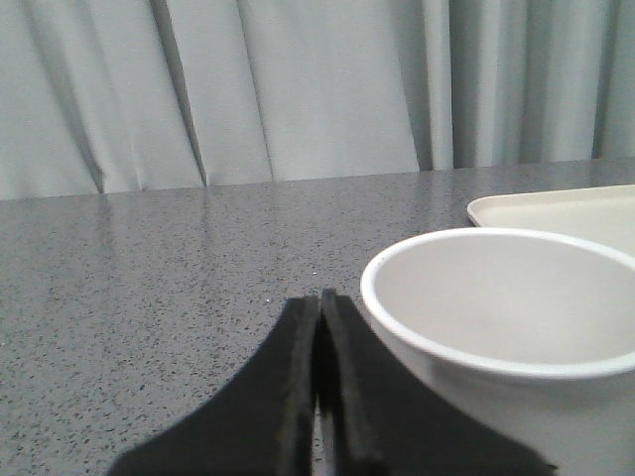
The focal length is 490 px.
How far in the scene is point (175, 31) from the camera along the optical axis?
0.540m

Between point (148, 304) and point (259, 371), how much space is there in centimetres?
27.9

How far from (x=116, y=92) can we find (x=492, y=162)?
1.492 ft

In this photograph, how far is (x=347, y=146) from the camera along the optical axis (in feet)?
1.951

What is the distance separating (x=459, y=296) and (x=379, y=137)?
0.414 metres

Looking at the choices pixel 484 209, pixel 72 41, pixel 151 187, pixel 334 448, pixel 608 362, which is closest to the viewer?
pixel 334 448

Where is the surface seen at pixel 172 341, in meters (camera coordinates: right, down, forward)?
(-0.087, 0.075, 0.291)

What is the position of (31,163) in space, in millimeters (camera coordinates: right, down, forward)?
(-354, -65, 605)

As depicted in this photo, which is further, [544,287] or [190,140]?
[190,140]

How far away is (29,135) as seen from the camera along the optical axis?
0.590 m

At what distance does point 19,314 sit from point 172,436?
1.103 feet

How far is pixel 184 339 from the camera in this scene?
29.2 centimetres

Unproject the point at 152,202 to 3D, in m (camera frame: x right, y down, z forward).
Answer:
(-0.192, -0.015, 0.566)

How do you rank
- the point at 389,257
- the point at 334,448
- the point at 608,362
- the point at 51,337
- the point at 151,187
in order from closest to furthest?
the point at 334,448 < the point at 608,362 < the point at 389,257 < the point at 51,337 < the point at 151,187

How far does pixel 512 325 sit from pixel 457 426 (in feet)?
0.460

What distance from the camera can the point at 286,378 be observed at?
0.261ft

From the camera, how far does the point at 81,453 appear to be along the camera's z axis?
214 millimetres

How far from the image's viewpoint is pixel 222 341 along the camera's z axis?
0.286m

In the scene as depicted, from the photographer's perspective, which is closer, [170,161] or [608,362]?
[608,362]

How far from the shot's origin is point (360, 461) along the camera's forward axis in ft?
0.200

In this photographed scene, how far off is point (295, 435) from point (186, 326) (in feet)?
0.839

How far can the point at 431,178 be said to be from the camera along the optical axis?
57.1 centimetres

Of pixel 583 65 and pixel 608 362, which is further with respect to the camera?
pixel 583 65
